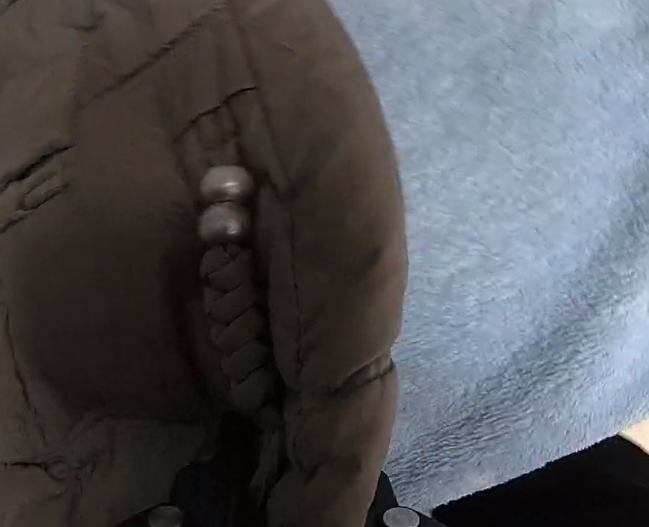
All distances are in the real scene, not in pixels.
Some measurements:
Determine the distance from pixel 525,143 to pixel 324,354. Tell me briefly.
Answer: ~7.0 cm
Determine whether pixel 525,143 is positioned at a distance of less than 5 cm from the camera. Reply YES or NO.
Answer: NO
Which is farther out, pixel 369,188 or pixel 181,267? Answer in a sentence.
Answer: I'd go with pixel 181,267.
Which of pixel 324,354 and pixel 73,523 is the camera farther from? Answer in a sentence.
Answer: Pixel 73,523 is the more distant one.
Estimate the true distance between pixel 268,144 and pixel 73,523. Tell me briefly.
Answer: Around 13.5 cm, point to point.
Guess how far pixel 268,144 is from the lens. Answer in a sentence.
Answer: I'd estimate 9.5 cm.
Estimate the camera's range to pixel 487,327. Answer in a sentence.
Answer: I'd say 10.6 cm.
